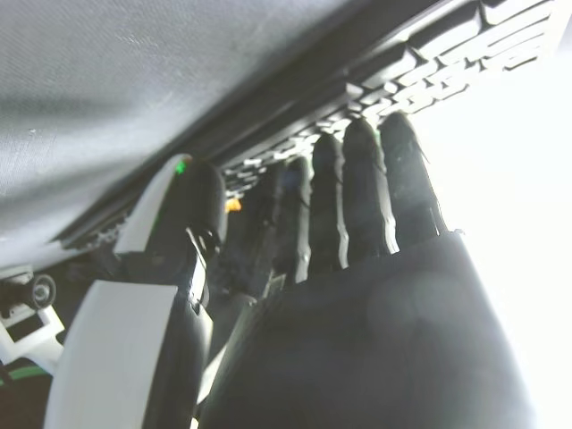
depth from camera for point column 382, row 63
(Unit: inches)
4.6 in.
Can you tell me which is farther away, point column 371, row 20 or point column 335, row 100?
Point column 335, row 100.
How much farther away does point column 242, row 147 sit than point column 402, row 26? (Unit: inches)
2.2 in.
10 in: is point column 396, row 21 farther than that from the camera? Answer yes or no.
No.
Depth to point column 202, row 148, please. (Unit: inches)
6.4 in.
